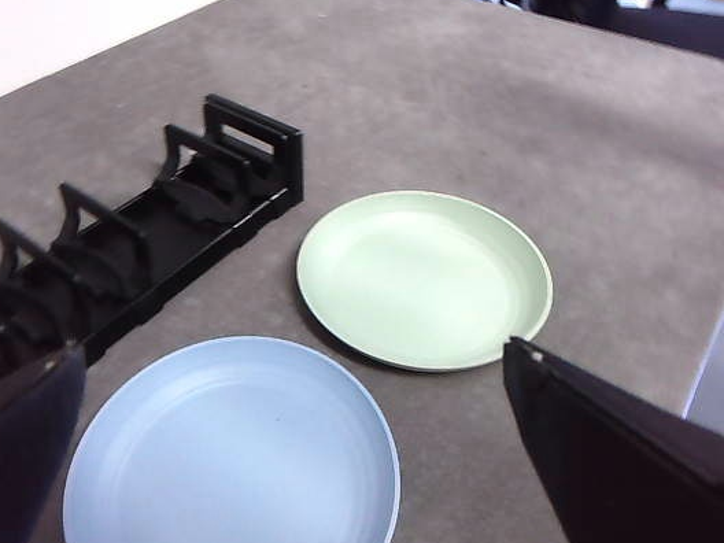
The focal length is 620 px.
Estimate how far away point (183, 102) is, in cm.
75.8
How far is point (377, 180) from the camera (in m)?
0.630
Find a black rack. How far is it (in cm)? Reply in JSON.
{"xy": [107, 274], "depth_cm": 50.7}
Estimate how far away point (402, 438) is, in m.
0.417
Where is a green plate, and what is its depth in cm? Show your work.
Position in the image: (424, 279)
Opposite edges: (298, 280), (550, 280)
Apparent span = 550 − 298 = 252 px
True span ≈ 20.2 cm
Depth = focal length × true span ÷ apparent span = 620 × 20.2 ÷ 252 = 49.7 cm
